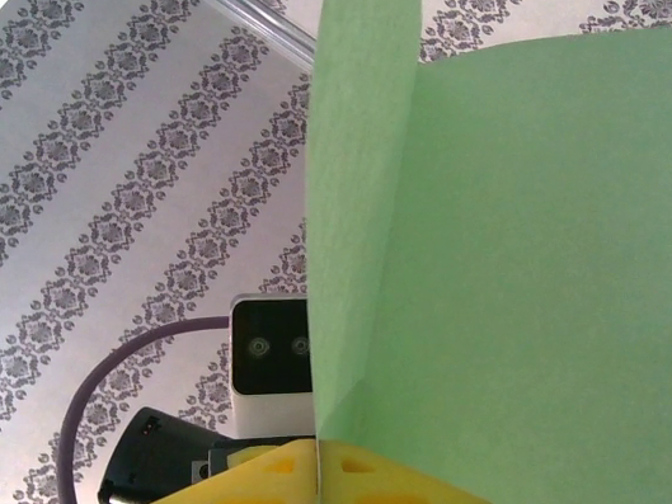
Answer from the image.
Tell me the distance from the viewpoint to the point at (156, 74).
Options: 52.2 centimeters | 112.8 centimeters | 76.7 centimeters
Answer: 76.7 centimeters
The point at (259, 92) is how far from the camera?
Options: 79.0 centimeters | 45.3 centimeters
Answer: 79.0 centimeters
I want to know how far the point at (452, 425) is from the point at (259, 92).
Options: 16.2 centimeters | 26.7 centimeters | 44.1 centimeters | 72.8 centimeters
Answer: 72.8 centimeters
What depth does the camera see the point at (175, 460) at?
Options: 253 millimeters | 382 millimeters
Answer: 253 millimeters
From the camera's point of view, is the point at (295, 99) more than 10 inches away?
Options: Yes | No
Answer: Yes
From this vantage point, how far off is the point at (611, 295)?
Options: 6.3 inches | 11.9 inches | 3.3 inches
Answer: 6.3 inches
